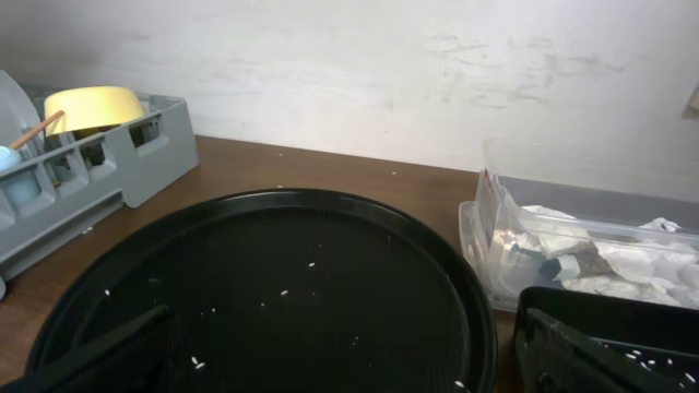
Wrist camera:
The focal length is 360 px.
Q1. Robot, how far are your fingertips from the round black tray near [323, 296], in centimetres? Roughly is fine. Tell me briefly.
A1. 24 cm, roughly.

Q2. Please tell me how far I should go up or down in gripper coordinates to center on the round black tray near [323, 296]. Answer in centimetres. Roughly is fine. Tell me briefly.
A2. Move the gripper 15 cm down.

